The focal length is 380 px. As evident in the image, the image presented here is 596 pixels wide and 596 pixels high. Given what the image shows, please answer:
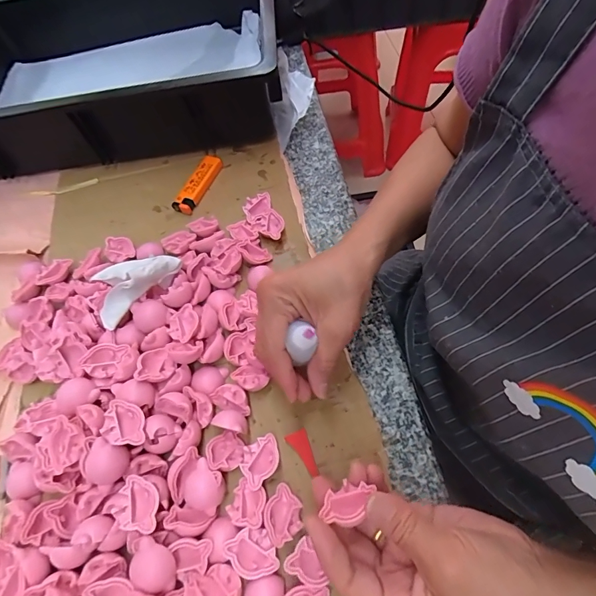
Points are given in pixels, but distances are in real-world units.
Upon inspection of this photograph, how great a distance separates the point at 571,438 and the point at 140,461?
0.920 ft

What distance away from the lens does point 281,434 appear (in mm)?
316

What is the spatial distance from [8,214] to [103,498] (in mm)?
364

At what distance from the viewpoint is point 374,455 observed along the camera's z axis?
0.301m

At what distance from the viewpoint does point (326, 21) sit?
917mm

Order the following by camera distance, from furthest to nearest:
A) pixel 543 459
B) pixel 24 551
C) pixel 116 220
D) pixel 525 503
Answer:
1. pixel 116 220
2. pixel 525 503
3. pixel 24 551
4. pixel 543 459

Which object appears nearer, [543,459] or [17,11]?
[543,459]

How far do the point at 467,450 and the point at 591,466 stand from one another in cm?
15.4

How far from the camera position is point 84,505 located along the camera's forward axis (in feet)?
0.930

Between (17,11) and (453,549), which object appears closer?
(453,549)

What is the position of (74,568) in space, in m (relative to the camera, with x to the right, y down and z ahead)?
(-0.152, 0.184, 0.275)

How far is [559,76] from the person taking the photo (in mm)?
177

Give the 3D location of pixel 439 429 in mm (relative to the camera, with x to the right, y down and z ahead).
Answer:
(127, 118, 346)

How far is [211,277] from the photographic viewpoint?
0.372m

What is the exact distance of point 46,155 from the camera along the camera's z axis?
1.635 ft

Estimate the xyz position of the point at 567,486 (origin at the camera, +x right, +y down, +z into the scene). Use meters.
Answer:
(0.141, 0.099, 0.201)

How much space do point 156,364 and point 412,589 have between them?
9.32 inches

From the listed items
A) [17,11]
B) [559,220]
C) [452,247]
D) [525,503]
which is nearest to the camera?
[559,220]

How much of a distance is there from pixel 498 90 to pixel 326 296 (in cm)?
15.5

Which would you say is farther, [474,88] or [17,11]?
[17,11]

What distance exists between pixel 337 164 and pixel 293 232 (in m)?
0.119

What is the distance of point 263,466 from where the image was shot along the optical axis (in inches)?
11.66

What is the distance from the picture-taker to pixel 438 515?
0.829 feet
